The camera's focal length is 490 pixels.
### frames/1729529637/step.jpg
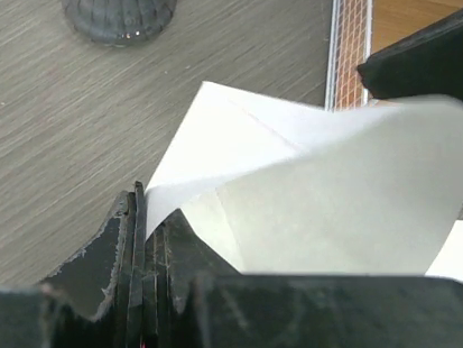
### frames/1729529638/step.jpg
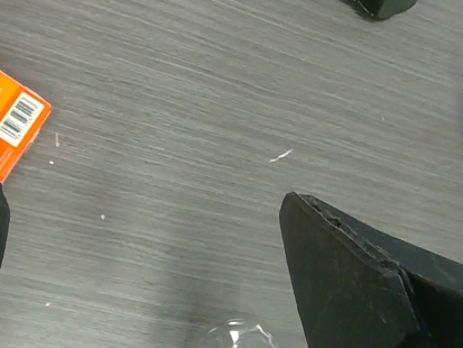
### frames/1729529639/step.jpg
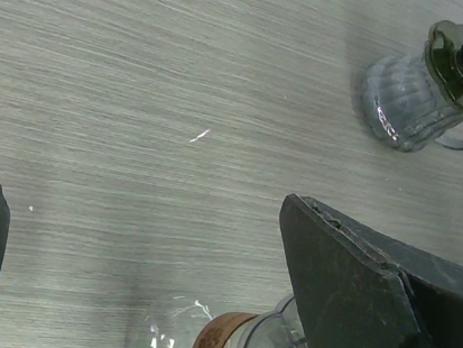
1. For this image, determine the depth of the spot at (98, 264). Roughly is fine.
about 357 mm
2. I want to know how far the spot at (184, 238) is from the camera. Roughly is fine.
about 401 mm
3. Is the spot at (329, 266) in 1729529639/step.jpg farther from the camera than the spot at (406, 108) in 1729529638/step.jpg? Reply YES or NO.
NO
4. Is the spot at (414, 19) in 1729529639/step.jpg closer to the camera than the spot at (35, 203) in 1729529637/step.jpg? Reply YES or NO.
NO
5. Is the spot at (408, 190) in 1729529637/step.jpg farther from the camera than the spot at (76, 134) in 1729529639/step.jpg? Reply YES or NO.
NO
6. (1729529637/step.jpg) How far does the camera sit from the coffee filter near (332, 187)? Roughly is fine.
about 159 mm
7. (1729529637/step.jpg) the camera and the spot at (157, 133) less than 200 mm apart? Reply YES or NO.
NO
